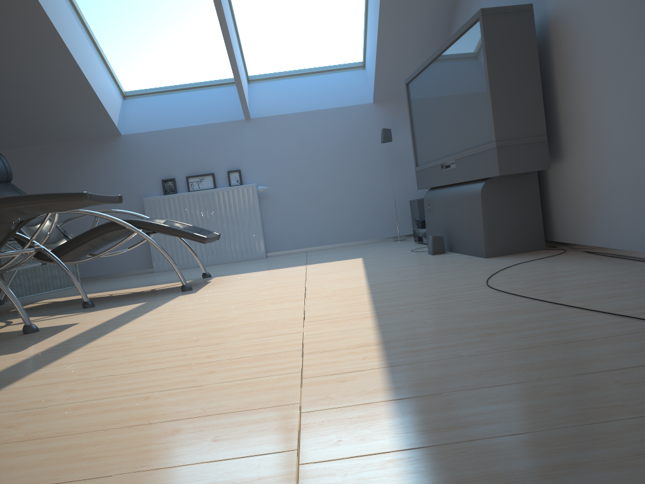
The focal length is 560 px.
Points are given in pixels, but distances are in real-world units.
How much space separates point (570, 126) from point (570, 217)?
1.72ft

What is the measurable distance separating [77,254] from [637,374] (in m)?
3.79

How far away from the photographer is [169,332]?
2.38 metres

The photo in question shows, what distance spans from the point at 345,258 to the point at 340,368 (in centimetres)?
319

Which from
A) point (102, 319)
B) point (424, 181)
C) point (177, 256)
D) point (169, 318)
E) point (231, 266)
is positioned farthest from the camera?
point (177, 256)

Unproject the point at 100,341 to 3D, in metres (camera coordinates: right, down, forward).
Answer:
(-0.94, 0.42, 2.37)

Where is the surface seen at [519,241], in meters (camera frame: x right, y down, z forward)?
(1.23, 0.00, 3.50)

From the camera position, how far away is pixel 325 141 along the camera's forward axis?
6032mm

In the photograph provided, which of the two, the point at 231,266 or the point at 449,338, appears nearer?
the point at 449,338

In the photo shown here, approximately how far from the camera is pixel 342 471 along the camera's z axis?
922mm

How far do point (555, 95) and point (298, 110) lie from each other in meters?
3.23

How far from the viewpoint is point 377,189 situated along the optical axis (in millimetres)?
6073

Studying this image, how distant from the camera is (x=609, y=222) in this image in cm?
288

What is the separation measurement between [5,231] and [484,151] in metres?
2.90

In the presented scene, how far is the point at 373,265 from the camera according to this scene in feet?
12.9

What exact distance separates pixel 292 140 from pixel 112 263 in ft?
7.73

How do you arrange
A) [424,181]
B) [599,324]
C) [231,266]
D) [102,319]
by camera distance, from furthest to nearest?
[231,266] > [424,181] > [102,319] > [599,324]

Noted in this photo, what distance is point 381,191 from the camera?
19.9ft

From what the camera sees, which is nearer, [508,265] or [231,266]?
[508,265]

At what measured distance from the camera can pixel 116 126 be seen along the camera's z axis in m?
5.84

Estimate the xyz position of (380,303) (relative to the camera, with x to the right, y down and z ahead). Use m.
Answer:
(0.25, 0.26, 2.41)

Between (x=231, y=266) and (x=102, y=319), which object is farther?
(x=231, y=266)

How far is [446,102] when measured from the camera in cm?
394
